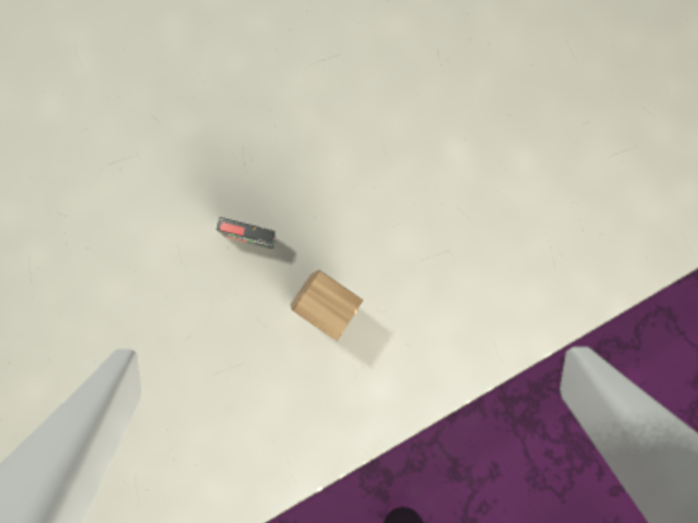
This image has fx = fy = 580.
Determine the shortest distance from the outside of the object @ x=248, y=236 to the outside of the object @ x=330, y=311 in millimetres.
35
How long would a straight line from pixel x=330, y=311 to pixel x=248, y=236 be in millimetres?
88
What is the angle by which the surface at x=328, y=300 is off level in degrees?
0
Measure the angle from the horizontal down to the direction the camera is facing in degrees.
83
